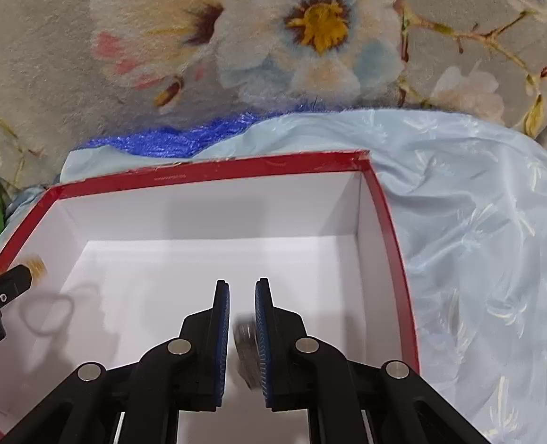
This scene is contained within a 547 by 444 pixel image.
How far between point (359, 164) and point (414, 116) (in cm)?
18.3

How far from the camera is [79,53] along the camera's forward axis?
0.247 m

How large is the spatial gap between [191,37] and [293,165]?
7.41 inches

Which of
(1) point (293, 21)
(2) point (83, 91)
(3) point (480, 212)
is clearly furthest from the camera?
(2) point (83, 91)

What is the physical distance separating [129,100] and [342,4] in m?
0.279

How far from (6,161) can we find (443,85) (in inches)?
27.36

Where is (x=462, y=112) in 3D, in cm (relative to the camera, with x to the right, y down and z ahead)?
(26.7, -14.9, 32.6)

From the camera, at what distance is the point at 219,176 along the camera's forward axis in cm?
22.7

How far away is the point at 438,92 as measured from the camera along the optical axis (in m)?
0.309

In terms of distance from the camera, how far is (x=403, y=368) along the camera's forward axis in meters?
0.067

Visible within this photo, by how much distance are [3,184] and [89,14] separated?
400 millimetres

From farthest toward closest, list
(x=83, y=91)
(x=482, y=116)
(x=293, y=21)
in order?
1. (x=482, y=116)
2. (x=83, y=91)
3. (x=293, y=21)

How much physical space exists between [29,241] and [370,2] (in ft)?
1.409

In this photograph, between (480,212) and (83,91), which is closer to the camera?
(480,212)

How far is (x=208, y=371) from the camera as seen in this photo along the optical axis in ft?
0.227

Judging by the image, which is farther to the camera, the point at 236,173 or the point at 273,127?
the point at 273,127

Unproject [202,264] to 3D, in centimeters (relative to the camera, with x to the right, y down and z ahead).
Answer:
(-6.6, 4.0, 26.6)

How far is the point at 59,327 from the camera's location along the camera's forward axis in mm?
225

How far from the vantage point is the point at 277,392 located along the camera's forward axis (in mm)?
64

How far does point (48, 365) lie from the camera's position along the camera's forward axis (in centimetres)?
19.2

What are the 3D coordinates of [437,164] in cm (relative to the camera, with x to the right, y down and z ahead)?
(16.4, -5.5, 25.5)

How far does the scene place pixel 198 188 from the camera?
0.234 metres

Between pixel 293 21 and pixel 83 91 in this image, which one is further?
pixel 83 91
